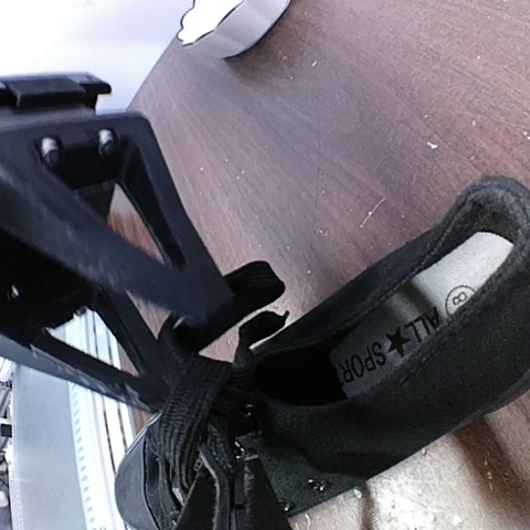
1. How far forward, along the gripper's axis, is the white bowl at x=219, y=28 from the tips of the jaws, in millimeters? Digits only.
269
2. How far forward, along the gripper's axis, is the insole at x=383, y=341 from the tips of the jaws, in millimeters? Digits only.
44
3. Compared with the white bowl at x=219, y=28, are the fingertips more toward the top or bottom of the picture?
Bottom
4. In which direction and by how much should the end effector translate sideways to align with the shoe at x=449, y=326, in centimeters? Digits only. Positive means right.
5
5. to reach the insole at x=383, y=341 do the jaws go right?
Yes
